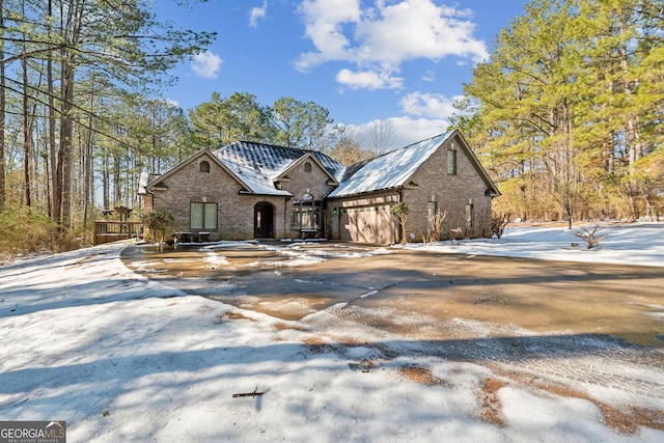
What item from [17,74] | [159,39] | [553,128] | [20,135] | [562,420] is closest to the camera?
[562,420]

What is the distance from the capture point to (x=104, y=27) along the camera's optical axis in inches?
324

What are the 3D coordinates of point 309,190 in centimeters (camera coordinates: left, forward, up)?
(152, 1945, 212)

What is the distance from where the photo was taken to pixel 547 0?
2134 centimetres

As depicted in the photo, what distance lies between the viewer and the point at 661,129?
16.0 meters

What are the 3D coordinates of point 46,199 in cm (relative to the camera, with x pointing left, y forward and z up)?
(2131, 2130, 162)

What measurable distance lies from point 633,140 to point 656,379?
70.6ft

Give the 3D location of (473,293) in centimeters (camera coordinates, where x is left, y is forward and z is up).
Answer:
(-239, 481, -121)

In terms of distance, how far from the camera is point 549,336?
301cm

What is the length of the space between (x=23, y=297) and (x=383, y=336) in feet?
19.4

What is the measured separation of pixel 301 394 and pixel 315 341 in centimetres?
85

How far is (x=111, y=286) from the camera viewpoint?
510 cm

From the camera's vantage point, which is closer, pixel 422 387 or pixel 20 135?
pixel 422 387

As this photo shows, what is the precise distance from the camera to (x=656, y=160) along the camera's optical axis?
13.1 metres

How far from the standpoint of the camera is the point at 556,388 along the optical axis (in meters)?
2.05

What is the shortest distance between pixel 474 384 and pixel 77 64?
1110 centimetres

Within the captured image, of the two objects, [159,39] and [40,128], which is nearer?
[159,39]

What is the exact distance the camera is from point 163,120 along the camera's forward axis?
95.5 ft

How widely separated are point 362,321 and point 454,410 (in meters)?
1.71

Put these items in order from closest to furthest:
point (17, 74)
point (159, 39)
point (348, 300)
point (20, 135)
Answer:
point (348, 300) → point (159, 39) → point (17, 74) → point (20, 135)

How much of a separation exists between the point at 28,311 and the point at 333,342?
4.35m

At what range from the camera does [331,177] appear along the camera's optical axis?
19891 mm

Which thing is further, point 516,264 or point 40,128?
point 40,128
